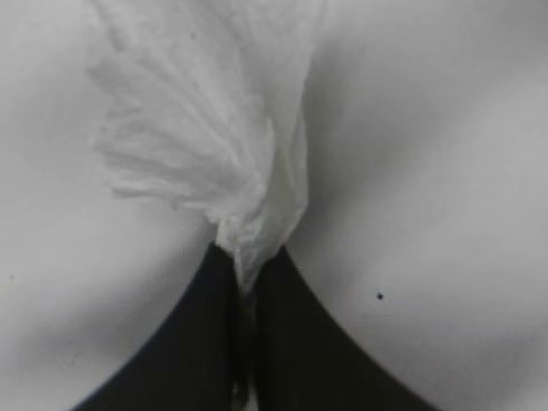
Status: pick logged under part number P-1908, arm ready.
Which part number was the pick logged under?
Part number P-1908

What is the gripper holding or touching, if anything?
It is pinching a thin, crumpled white sheet that looks like tissue or plastic film.

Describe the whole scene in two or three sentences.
A thin, crumpled white sheet, like tissue or plastic film, is bunched together at the tips of two dark fingers at the bottom of the view. Behind it is a pale, blurry grey-white surface with soft shadows and a few small dark specks.

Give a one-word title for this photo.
Pinched

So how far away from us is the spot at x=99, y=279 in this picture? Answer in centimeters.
13.3 cm

